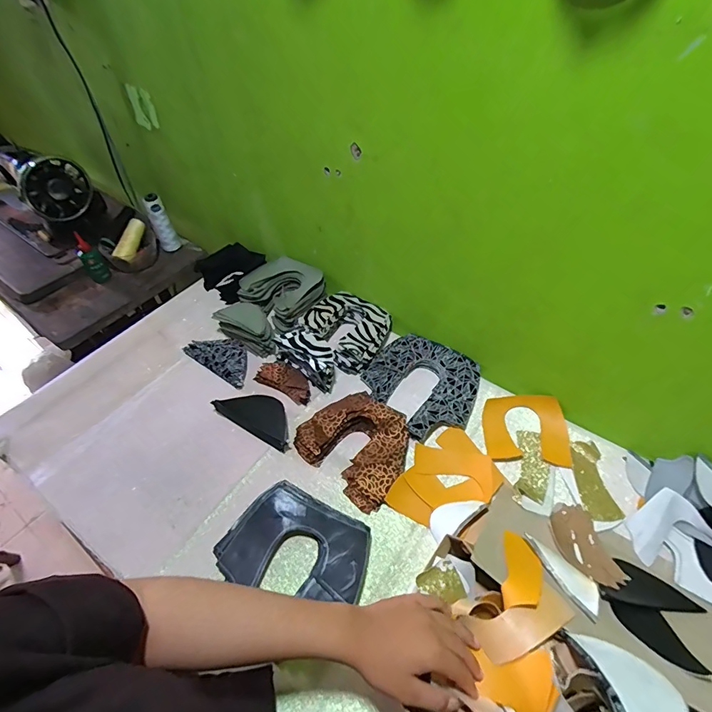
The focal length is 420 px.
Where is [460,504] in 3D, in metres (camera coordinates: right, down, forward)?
(0.151, 0.214, 0.606)

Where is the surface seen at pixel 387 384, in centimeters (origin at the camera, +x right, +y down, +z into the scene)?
(5.6, 5.2, 75.3)

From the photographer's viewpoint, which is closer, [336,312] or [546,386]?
[546,386]

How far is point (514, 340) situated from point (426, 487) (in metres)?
0.269

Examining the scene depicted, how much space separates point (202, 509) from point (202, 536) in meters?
0.038

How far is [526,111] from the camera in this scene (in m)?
0.467

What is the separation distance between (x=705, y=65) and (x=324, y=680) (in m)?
0.725

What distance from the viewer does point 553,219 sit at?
0.509m

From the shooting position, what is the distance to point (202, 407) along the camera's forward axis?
0.743 meters

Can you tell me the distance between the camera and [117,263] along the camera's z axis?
0.993 meters

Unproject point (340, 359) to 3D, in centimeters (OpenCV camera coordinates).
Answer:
(-2.9, 0.6, 78.3)

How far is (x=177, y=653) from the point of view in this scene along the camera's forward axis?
349 millimetres

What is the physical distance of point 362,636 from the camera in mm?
383

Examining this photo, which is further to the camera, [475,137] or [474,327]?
[474,327]

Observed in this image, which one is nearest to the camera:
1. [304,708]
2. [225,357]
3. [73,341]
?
[304,708]

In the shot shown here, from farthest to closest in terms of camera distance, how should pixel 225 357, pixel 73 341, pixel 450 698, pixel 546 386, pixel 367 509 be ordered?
pixel 73 341 → pixel 225 357 → pixel 546 386 → pixel 367 509 → pixel 450 698

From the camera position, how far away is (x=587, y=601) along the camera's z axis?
46.9 cm

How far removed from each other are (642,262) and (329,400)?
50.0 centimetres

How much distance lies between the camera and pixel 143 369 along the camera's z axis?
0.819 m

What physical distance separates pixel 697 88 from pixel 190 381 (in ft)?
2.580

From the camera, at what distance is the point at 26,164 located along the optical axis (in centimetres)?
89.2

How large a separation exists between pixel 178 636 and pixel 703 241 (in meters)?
0.621

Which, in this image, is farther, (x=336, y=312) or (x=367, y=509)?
(x=336, y=312)
